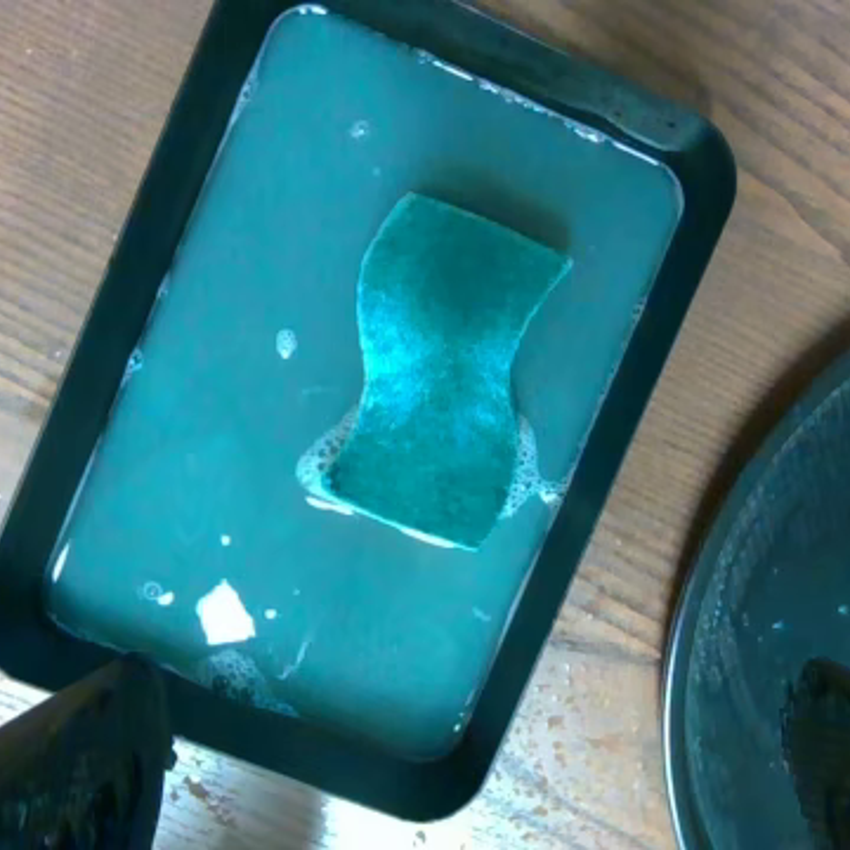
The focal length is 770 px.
Input: is it lined up with the sponge at (x=435, y=367) within 0.017 m or not
Yes or no?
Output: no
Input: What's the distance to the sponge at (x=435, y=367) from the camera position?
Output: about 0.273 m
